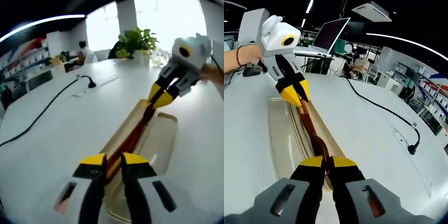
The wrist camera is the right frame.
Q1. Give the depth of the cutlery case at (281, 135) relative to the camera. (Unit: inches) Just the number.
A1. 6.3

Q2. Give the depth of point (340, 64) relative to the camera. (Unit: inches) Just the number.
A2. 71.5

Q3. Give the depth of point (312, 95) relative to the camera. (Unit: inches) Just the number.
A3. 12.2

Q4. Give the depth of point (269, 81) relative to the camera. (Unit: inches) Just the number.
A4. 12.0

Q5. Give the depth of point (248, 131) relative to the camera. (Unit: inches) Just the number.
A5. 5.2

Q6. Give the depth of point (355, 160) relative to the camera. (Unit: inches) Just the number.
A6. 6.8

